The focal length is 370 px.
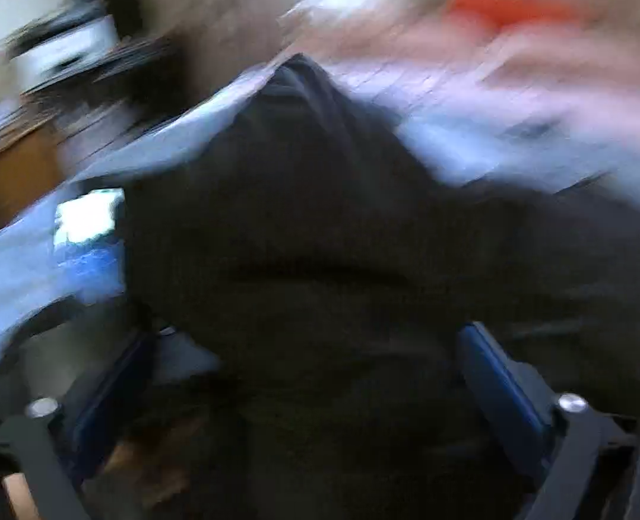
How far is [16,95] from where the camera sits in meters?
0.945

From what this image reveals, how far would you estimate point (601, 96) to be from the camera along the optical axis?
59.8 centimetres

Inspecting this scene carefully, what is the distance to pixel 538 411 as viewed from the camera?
0.072 m

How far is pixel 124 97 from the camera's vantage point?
141.2 cm

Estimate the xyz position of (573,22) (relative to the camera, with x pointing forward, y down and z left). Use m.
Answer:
(0.786, -0.748, -0.854)

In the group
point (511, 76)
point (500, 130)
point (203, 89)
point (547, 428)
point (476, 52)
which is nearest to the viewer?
point (547, 428)

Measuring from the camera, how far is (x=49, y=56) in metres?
0.988

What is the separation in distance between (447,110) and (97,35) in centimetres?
153.8

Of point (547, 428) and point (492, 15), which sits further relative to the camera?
point (492, 15)

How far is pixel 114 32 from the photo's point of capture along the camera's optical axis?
4.624ft

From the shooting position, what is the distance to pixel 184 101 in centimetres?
167.6

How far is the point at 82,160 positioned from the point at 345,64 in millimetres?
1147

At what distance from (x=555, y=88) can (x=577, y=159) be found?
42.7cm

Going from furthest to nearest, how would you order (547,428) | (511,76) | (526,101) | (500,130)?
(511,76)
(526,101)
(500,130)
(547,428)

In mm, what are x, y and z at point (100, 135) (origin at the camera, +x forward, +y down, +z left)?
(1315, -523, 958)

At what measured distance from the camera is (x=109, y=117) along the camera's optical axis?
1349mm

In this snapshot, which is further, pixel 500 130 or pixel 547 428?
pixel 500 130

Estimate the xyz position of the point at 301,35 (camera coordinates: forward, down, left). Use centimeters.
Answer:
(103.1, -73.1, 5.7)

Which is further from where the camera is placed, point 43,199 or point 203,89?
point 203,89

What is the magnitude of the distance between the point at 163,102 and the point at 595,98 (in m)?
1.792

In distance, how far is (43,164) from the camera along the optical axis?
1056 millimetres

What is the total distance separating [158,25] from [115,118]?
0.632m

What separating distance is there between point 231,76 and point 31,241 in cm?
134.6
